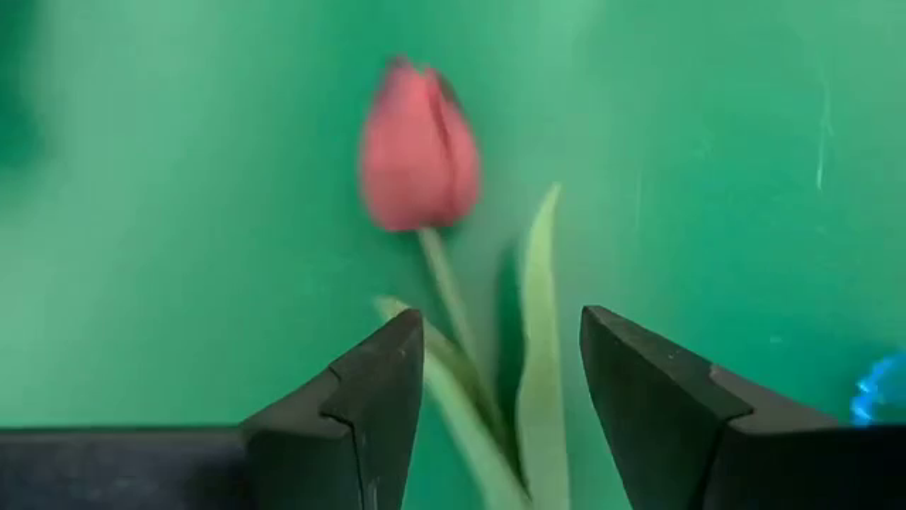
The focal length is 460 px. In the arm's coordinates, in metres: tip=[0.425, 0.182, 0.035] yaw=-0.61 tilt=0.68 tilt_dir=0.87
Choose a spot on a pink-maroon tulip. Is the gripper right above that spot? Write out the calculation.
Pink-maroon tulip: at (419, 153)
Spot straight below the gripper: (478, 346)
Gap right in the image ≈ -0.019 m
Gap up in the image ≈ 0.053 m
Image right, in the arm's axes = (cos(yaw), sin(yaw)) = (cos(-0.61), sin(-0.61)) = (0.820, -0.573)
Image up, in the arm's axes = (-sin(yaw), cos(yaw)) = (0.573, 0.820)
Move = gap right × image right + gap up × image up = -0.019 × (0.820, -0.573) + 0.053 × (0.573, 0.820) = (0.015, 0.054) m
Goal = tip + move = (0.425, 0.182) + (0.015, 0.054) = (0.440, 0.236) m
Distance to move = √(0.015² + 0.054²) = 0.056 m
Lined up (within 0.02 m)? 0.056 ≥ 0.02, so no
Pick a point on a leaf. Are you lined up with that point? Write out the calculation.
Leaf: at (540, 398)
Spot straight below the gripper: (478, 346)
Gap right in the image ≈ 0.019 m
Gap up in the image ≈ -0.015 m
Image right, in the arm's axes = (cos(yaw), sin(yaw)) = (cos(-0.61), sin(-0.61)) = (0.820, -0.573)
Image up, in the arm's axes = (-sin(yaw), cos(yaw)) = (0.573, 0.820)
Move = gap right × image right + gap up × image up = 0.019 × (0.820, -0.573) + (-0.015) × (0.573, 0.820) = (0.007, -0.023) m
Goal = tip + move = (0.425, 0.182) + (0.007, -0.023) = (0.432, 0.159) m
Distance to move = √(0.007² + (-0.023)²) = 0.024 m
Lined up (within 0.02 m)? 0.024 ≥ 0.02, so no
